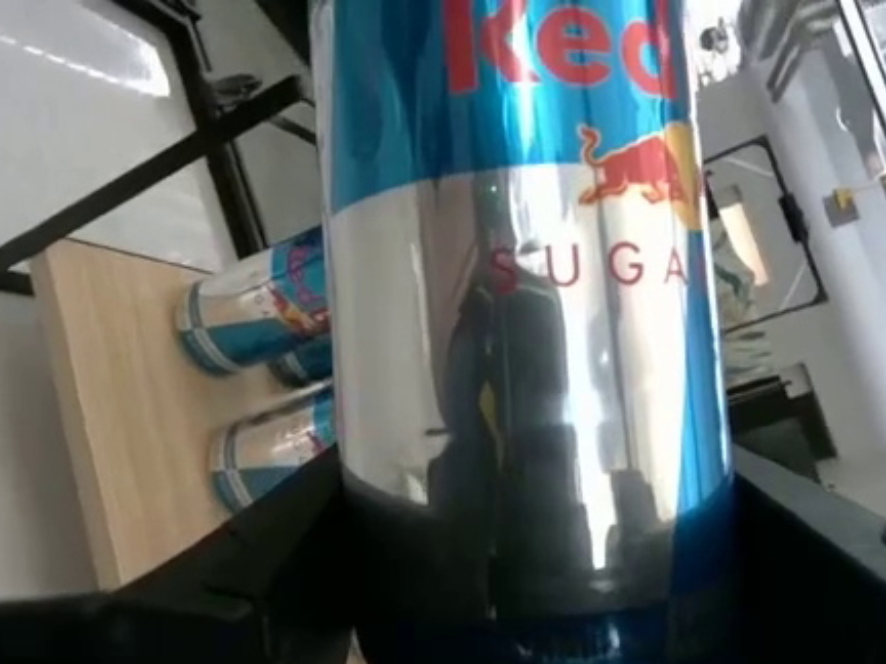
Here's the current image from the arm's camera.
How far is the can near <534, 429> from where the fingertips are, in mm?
approximately 36 mm
